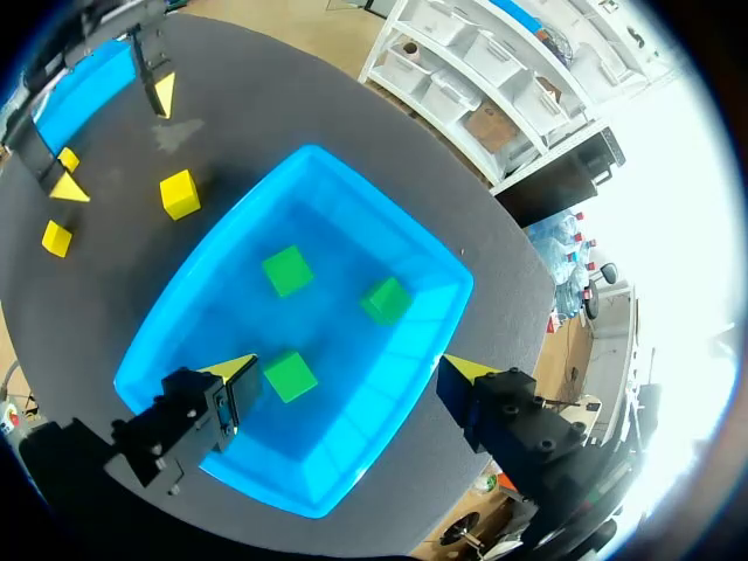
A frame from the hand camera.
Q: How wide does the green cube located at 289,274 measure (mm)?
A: 29 millimetres
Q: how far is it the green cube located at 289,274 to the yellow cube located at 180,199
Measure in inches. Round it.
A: 5 inches
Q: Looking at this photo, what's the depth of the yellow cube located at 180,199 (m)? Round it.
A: 0.16 metres
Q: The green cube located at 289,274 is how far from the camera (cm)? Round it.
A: 17 centimetres
